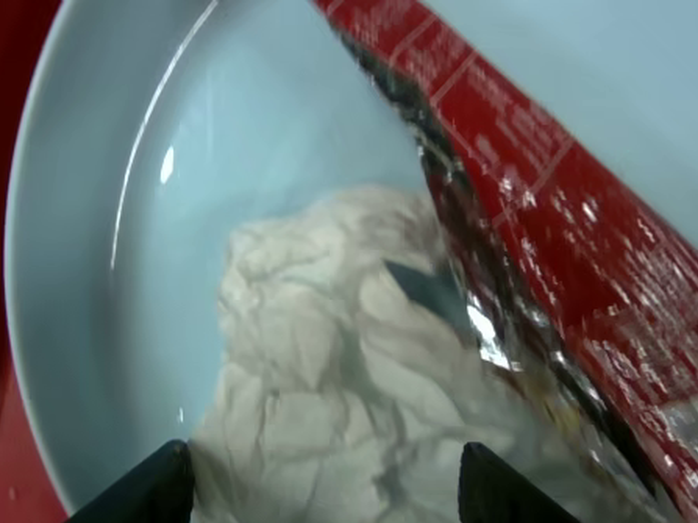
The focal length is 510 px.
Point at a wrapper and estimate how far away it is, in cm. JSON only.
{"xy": [678, 383], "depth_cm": 8.8}
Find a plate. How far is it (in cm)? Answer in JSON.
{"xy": [206, 111], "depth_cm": 9.1}
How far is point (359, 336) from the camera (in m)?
0.09
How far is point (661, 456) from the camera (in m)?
0.09
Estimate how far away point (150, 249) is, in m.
0.10
